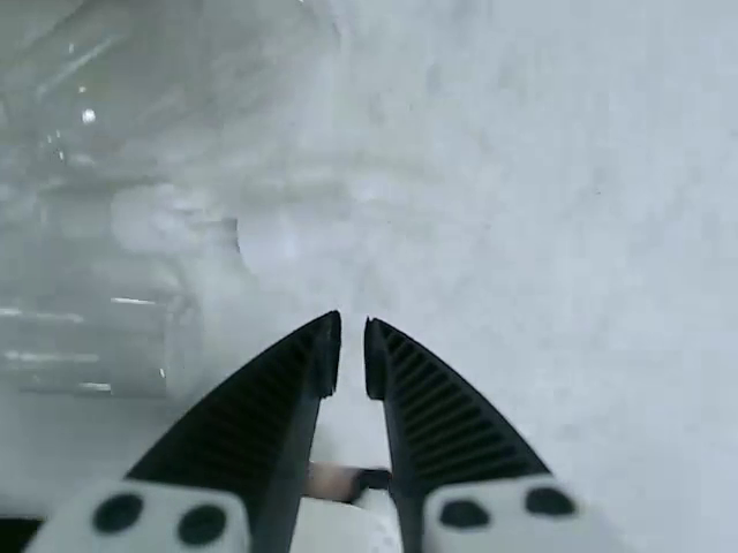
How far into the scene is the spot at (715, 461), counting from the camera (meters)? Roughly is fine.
roughly 0.24 meters
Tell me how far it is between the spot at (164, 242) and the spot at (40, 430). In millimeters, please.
roughly 117 millimeters
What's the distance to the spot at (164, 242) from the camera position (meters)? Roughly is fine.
roughly 0.20 meters
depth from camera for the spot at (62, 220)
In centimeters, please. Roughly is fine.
roughly 20 centimeters
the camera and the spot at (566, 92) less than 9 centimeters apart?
no
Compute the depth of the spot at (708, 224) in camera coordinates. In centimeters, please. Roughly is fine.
roughly 20 centimeters
